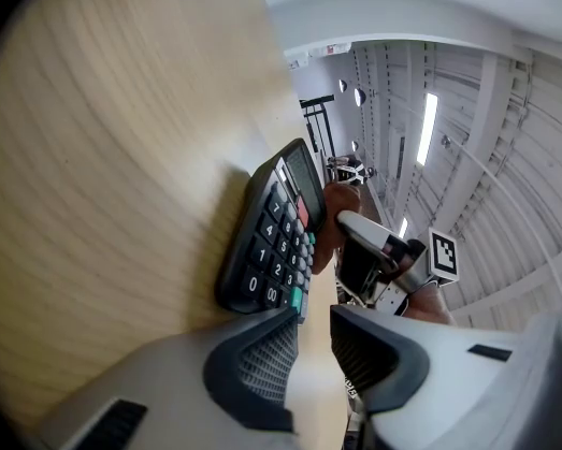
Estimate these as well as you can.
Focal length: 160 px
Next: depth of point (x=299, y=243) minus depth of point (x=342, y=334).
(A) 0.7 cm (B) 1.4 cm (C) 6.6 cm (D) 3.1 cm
(C)

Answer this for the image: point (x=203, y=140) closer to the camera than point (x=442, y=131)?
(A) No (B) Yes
(B)

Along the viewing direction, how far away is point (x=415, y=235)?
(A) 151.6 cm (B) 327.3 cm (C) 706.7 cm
(B)

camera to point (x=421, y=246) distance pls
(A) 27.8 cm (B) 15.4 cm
(B)

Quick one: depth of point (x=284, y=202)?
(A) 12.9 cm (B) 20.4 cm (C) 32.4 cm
(A)

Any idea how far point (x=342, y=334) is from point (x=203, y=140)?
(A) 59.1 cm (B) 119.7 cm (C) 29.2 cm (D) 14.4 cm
(D)

